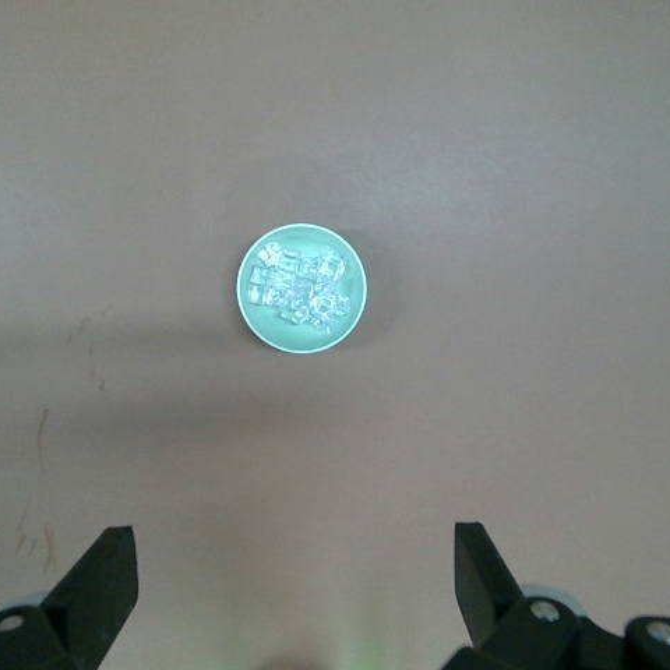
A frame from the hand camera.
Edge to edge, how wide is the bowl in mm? 137 mm.
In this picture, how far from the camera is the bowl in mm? 591 mm.
